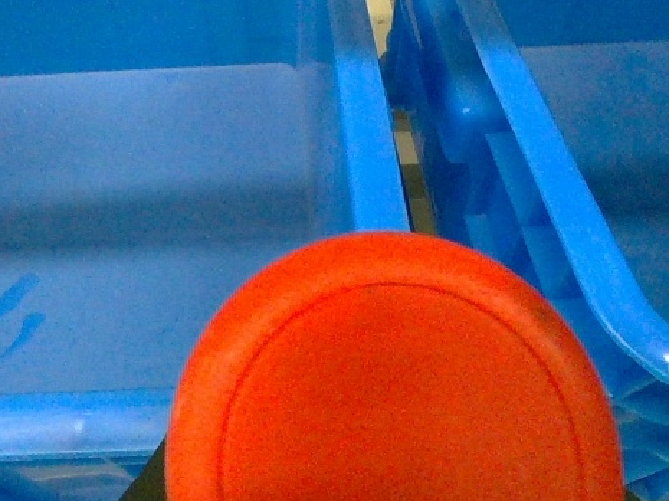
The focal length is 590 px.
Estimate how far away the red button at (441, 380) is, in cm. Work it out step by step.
Real size ~ 5.1 cm
Edges: (180, 380), (600, 380)
Size in pixels = 600 - 180 = 420 px
Distance from the camera = focal length * real size / size in pixels = 590 * 5.1 / 420 = 7.2 cm
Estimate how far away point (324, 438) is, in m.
0.07
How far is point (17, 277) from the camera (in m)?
0.34
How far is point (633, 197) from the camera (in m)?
0.37
